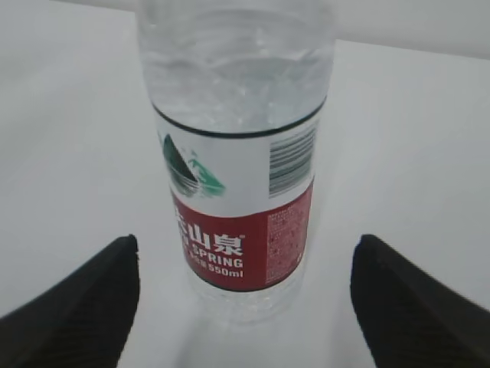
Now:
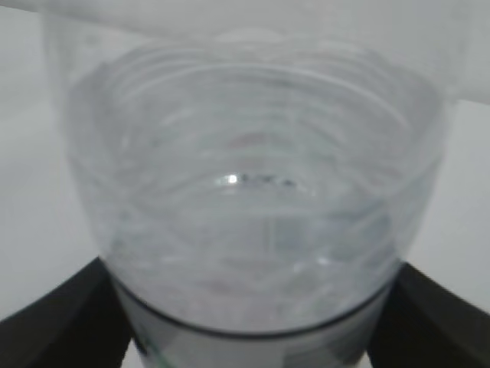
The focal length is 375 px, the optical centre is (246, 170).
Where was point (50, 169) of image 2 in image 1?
[55, 127]
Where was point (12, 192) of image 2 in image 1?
[27, 148]
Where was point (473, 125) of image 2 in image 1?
[411, 67]
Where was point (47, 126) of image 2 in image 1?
[42, 93]
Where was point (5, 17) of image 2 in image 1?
out of view
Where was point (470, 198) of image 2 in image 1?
[407, 123]
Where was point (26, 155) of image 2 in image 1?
[30, 117]
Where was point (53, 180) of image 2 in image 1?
[60, 136]
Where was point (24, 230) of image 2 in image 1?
[46, 174]
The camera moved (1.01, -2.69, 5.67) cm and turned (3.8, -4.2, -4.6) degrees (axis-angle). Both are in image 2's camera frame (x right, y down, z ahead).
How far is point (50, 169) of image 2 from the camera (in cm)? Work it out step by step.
Match in image 1: (55, 127)
Lens distortion: small
Corrected for the turn = (55, 127) rotated by (-3.8, 4.2, 4.6) degrees = (92, 140)
Shift in x = 92 - 50 = 42 px
Pixels from centre = 92 - 246 = -154 px
Depth = (focal length * move right - pixels from centre * move ahead) / shift = (375 * 1.01 - (-154) * 5.67) / 42 = (378.75 - (-873.18)) / 42 = 1251.93 / 42 = 29.8 cm
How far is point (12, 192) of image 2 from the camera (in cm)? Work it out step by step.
Match in image 1: (27, 148)
Lens distortion: small
Corrected for the turn = (27, 148) rotated by (-3.8, 4.2, 4.6) degrees = (64, 158)
Shift in x = 64 - 12 = 52 px
Pixels from centre = 64 - 246 = -182 px
Depth = (focal length * move right - pixels from centre * move ahead) / shift = (375 * 1.01 - (-182) * 5.67) / 52 = (378.75 - (-1031.94)) / 52 = 1410.69 / 52 = 27.1 cm
